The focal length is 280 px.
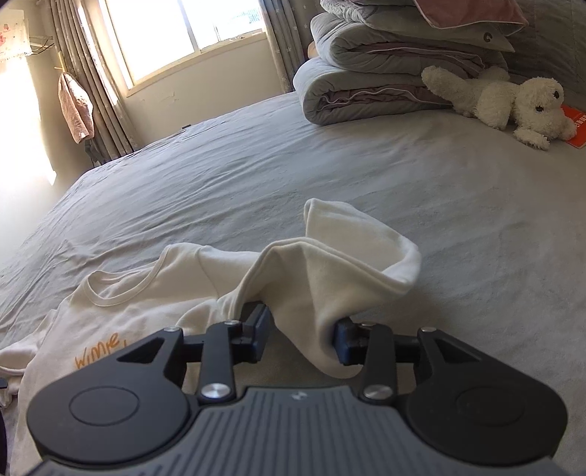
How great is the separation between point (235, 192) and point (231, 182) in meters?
0.051

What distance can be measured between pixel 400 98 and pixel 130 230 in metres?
0.661

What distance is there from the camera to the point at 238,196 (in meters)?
0.429

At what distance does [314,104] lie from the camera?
1.963 ft

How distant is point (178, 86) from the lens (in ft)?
6.658

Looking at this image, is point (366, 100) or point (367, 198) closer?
point (367, 198)

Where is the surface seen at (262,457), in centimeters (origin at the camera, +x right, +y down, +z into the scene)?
(-0.6, 3.9, 3.7)

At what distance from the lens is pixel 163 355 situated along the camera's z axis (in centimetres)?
6.9

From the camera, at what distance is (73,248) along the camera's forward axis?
50.4 centimetres

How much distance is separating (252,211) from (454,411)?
355 mm

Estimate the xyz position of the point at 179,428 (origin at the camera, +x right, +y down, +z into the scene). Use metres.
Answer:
(-0.023, 0.037, 0.042)

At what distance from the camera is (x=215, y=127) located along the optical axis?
101.6cm

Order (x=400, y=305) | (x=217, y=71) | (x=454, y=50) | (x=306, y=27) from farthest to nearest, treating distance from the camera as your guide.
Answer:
(x=217, y=71) → (x=306, y=27) → (x=454, y=50) → (x=400, y=305)

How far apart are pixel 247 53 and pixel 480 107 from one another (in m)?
2.172

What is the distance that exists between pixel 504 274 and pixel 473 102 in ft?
1.412

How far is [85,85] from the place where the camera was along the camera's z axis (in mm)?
1659

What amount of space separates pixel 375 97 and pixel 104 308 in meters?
0.675

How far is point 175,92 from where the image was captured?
80.78 inches

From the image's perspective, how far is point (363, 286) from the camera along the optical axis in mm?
125

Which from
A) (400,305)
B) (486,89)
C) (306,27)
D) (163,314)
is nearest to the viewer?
(400,305)

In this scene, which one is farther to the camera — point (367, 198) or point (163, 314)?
point (367, 198)

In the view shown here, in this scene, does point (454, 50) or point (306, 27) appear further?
point (306, 27)

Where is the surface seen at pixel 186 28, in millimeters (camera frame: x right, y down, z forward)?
(-954, -1870, 1804)
